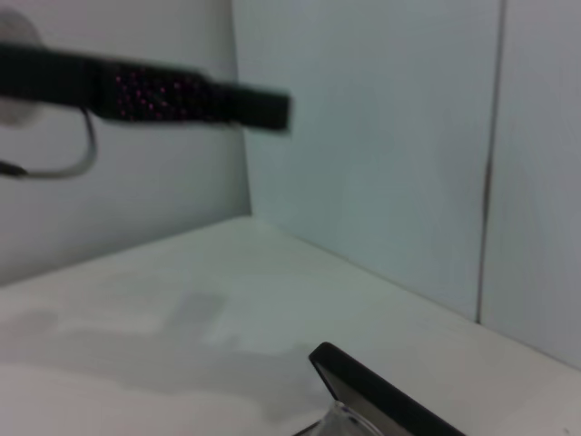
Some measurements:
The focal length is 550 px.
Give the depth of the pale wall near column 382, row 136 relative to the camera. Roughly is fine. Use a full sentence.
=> The pale wall near column 382, row 136 appears at a camera distance of 60 cm.
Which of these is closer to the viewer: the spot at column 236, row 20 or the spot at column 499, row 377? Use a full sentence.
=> Between the spot at column 236, row 20 and the spot at column 499, row 377, the one closer to the camera is the spot at column 499, row 377.
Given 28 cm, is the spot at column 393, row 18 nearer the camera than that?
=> no
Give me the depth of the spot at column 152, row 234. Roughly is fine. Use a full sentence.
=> Looking through the camera, the spot at column 152, row 234 is about 80 cm away.
